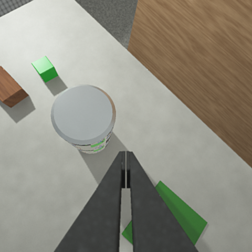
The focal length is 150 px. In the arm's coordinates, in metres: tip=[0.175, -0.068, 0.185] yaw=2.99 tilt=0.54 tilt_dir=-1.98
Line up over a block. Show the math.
Block: at (45, 69)
Where the gripper would land: (112, 162)
Gap right in the picture ≈ -0.120 m
Gap up in the picture ≈ 0.156 m
Picture right, in the arm's axes = (cos(yaw), sin(yaw)) = (cos(2.99), sin(2.99)) = (-0.989, 0.151)
Picture up, in the arm's axes = (-sin(yaw), cos(yaw)) = (-0.151, -0.989)
Move = gap right * picture right + gap up * picture up = -0.120 * (-0.989, 0.151) + 0.156 * (-0.151, -0.989) = (0.095, -0.172) m
Goal = tip + move = (0.175, -0.068) + (0.095, -0.172) = (0.270, -0.240) m
Distance to move = sqrt(0.095^2 + (-0.172)^2) = 0.196 m
Lined up before moving (within 0.02 m)? 0.196 >= 0.02, so no
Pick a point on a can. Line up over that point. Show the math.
Can: at (84, 117)
Where the gripper would land: (112, 162)
Gap right in the picture ≈ -0.037 m
Gap up in the picture ≈ 0.042 m
Picture right, in the arm's axes = (cos(yaw), sin(yaw)) = (cos(2.99), sin(2.99)) = (-0.989, 0.151)
Picture up, in the arm's axes = (-sin(yaw), cos(yaw)) = (-0.151, -0.989)
Move = gap right * picture right + gap up * picture up = -0.037 * (-0.989, 0.151) + 0.042 * (-0.151, -0.989) = (0.030, -0.047) m
Goal = tip + move = (0.175, -0.068) + (0.030, -0.047) = (0.205, -0.115) m
Distance to move = sqrt(0.030^2 + (-0.047)^2) = 0.056 m
Lined up before moving (within 0.02 m)? 0.056 >= 0.02, so no
